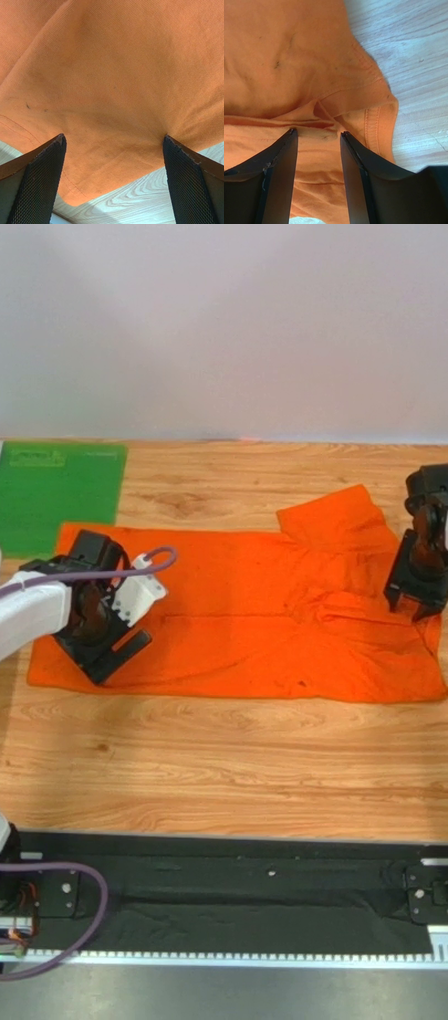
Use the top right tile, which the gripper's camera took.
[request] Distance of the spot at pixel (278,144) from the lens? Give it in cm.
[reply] 11 centimetres
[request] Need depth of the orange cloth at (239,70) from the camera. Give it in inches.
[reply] 5 inches
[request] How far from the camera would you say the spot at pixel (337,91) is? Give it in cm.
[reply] 15 centimetres
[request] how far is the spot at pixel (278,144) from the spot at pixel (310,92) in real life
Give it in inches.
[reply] 2 inches
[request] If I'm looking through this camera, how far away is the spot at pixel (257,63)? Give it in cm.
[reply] 13 centimetres
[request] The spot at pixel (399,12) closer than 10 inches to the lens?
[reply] Yes
